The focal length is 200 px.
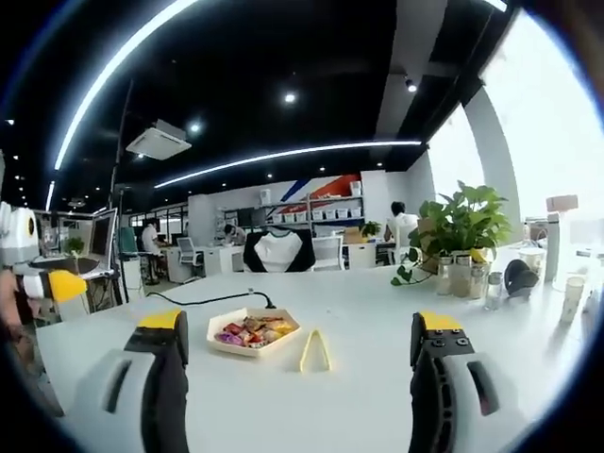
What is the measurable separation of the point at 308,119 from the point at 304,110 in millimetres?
259

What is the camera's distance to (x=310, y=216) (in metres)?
5.022

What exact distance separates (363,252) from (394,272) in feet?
6.209

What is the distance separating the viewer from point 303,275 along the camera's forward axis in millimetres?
1040

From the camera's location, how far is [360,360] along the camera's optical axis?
0.271 m

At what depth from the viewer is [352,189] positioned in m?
4.904

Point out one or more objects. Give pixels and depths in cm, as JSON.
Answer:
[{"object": "long white table", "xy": [359, 387], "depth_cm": 20.1}]

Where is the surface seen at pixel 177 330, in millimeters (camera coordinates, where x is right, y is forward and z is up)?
(-65, 80, -56)

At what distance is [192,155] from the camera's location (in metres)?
3.633

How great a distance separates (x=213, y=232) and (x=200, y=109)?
3988mm

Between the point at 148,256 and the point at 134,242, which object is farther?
the point at 148,256

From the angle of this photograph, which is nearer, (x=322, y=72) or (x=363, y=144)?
(x=322, y=72)

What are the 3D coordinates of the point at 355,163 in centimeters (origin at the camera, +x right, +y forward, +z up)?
(148.1, 495.6, 162.4)

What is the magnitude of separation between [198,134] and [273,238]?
9.479 feet

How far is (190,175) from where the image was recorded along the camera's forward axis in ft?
13.496

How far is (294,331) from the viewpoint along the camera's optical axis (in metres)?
0.350

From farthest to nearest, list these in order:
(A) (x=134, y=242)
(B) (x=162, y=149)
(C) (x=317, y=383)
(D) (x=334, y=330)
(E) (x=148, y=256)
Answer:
1. (E) (x=148, y=256)
2. (B) (x=162, y=149)
3. (A) (x=134, y=242)
4. (D) (x=334, y=330)
5. (C) (x=317, y=383)

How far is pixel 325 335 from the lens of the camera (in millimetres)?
379
